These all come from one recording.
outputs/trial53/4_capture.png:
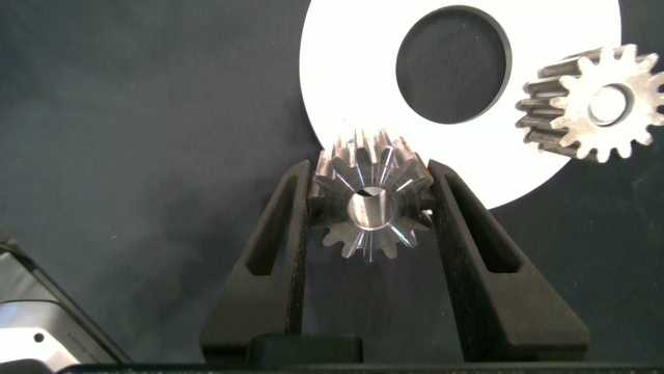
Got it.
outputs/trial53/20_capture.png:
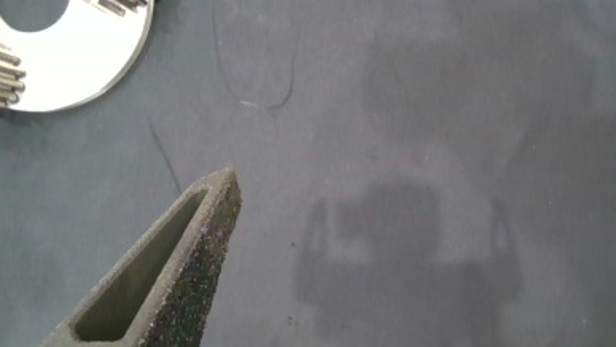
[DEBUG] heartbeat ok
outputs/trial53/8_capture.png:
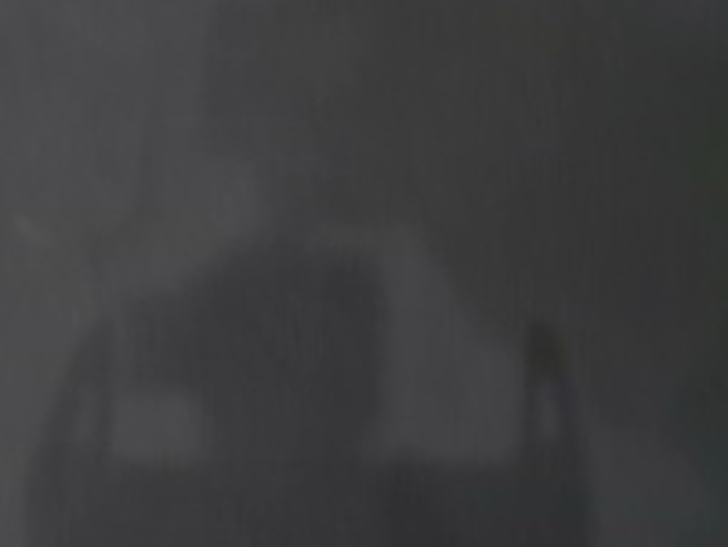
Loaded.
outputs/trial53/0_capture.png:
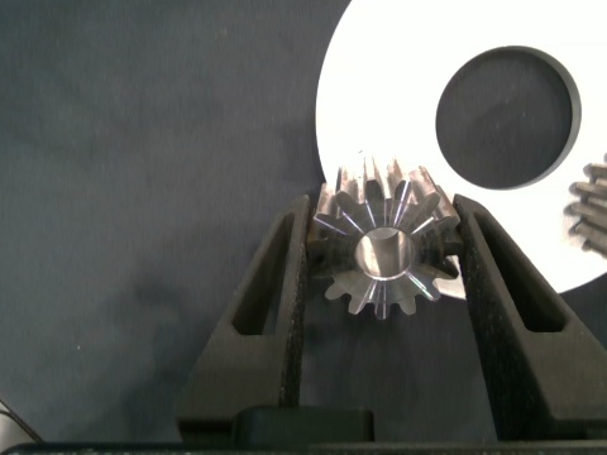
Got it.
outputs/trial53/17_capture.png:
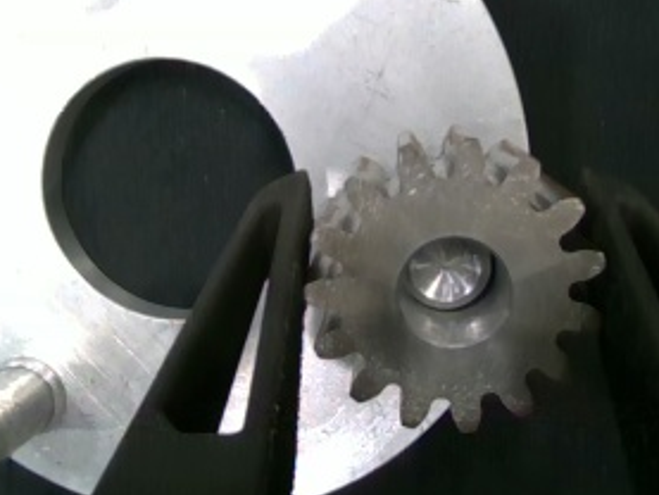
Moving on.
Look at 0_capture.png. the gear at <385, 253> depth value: 4.2in
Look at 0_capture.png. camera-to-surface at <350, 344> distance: 6.9in
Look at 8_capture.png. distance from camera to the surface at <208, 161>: 10.9in
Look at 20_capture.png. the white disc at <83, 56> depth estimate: 12.7in
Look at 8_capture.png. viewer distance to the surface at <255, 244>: 10.9in
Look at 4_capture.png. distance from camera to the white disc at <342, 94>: 6.0in
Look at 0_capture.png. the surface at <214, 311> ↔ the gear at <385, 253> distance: 4.0in
